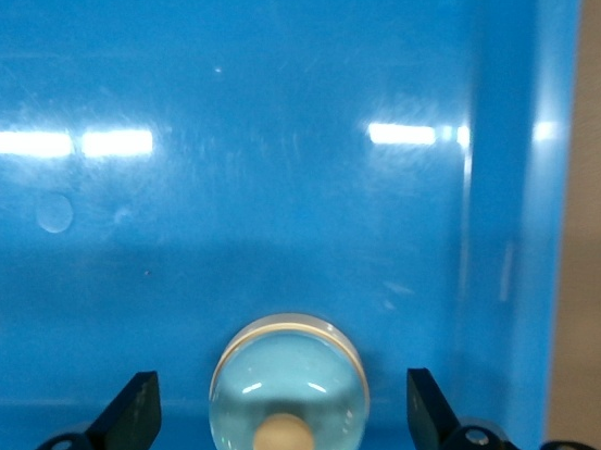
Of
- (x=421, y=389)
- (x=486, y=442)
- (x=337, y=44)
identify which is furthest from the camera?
(x=337, y=44)

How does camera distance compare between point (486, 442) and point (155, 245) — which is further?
point (155, 245)

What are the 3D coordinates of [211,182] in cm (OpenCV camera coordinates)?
(-3.7, -1.8, 17.7)

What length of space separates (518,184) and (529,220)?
0.53 inches

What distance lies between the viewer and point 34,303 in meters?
0.18

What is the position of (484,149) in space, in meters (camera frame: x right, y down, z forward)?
(0.073, -0.030, 0.165)

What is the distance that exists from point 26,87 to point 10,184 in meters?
0.04

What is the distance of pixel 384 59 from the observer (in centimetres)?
17.1

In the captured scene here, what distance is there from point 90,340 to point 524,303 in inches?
6.95

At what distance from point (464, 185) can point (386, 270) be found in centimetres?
4.8

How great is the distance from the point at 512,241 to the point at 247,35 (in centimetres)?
13.1

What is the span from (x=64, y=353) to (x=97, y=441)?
0.284 ft

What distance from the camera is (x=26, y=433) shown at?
0.19 m

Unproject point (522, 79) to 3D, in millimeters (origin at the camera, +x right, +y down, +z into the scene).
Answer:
(80, -52, 148)

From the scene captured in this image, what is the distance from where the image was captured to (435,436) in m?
0.11

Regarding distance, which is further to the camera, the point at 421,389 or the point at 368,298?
the point at 368,298

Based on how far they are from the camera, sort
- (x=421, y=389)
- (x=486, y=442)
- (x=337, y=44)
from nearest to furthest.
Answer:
(x=486, y=442) → (x=421, y=389) → (x=337, y=44)

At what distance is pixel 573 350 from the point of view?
0.18m

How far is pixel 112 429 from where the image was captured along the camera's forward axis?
4.55 inches

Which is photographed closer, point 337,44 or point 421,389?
point 421,389

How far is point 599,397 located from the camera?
0.587ft

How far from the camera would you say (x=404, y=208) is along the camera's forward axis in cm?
17.4

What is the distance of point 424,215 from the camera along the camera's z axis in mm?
174
